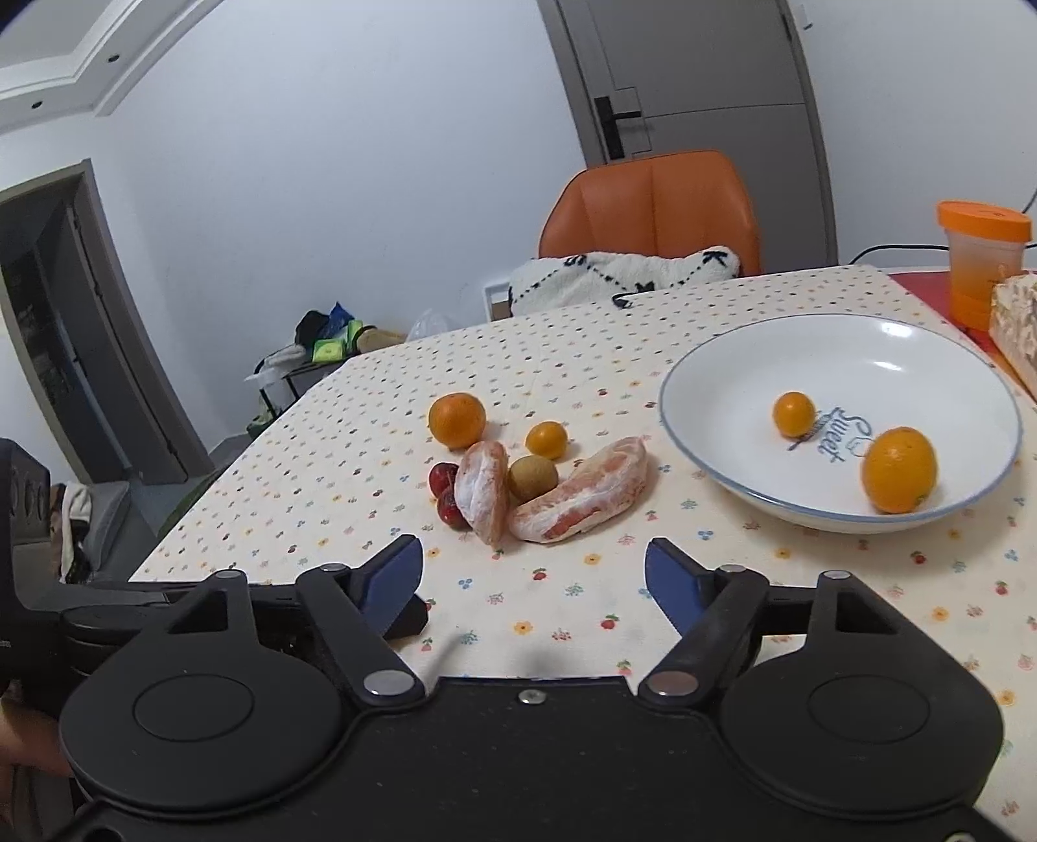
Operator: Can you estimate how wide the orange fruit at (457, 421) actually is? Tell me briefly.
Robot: Close to 4.1 cm.
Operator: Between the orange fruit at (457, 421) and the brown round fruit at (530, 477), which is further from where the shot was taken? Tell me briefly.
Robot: The orange fruit sits farther back.
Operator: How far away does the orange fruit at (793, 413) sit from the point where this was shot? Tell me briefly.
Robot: Somewhere near 23.5 cm.
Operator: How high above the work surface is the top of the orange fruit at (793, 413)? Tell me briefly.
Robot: It reaches 2.8 cm.
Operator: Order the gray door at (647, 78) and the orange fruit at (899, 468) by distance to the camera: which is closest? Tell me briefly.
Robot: That would be the orange fruit.
